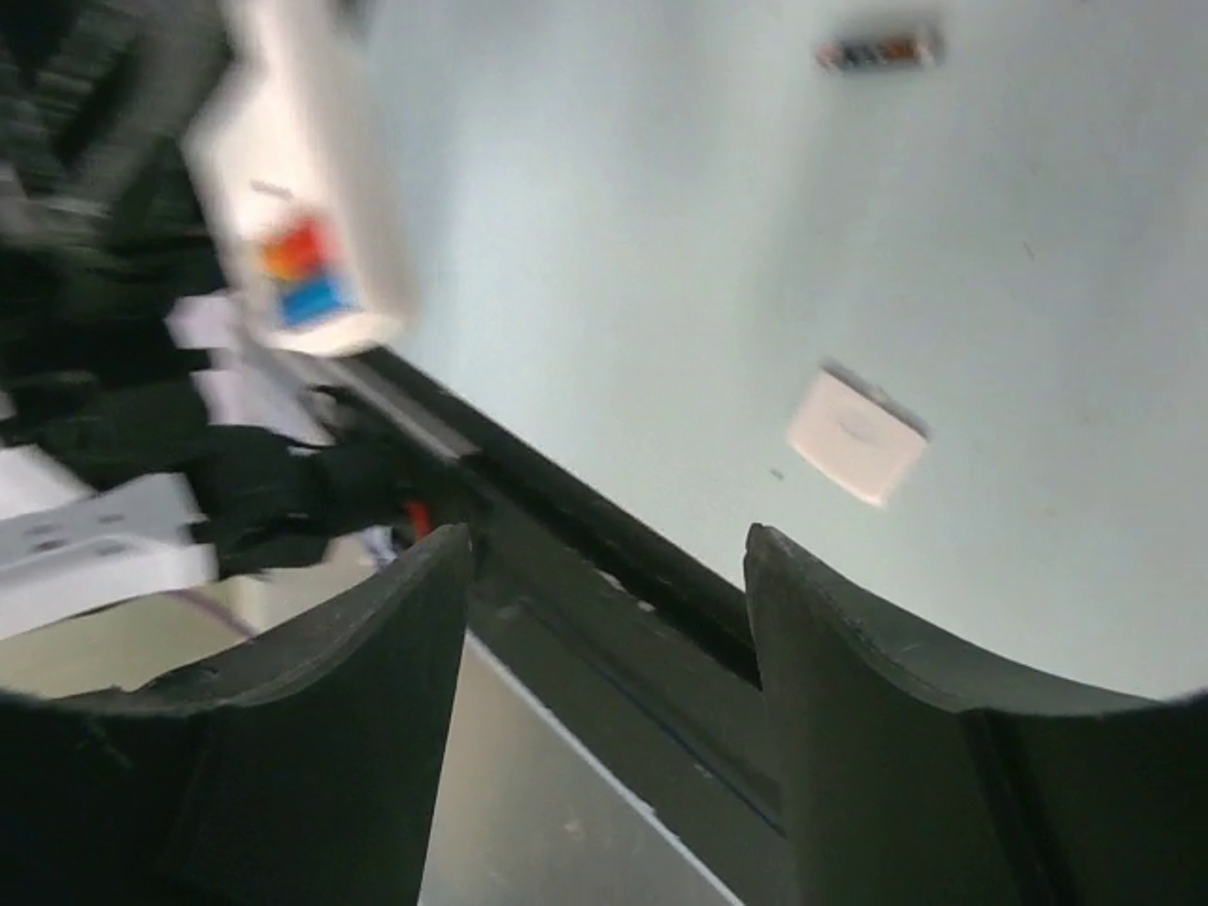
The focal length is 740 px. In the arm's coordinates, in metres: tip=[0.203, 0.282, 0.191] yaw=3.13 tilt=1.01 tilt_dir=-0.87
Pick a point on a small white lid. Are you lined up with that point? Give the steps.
Small white lid: pixel (844, 435)
Going straight down, the gripper lands at: (953, 441)
Offset right in the image ≈ -0.042 m
Offset up in the image ≈ -0.002 m
Image right, in the arm's axes = (cos(yaw), sin(yaw)) = (cos(3.13), sin(3.13)) = (-1.000, 0.012)
Image up, in the arm's axes = (-sin(yaw), cos(yaw)) = (-0.012, -1.000)
Move = offset right · image right + offset up · image up = -0.042 · (-1.000, 0.012) + (-0.002) · (-0.012, -1.000) = (0.042, 0.001) m
Target = tip + move = (0.203, 0.282) + (0.042, 0.001) = (0.245, 0.283) m
Distance to move = √(0.042² + 0.001²) = 0.042 m
Lined up (within 0.02 m)? 0.042 ≥ 0.02, so no
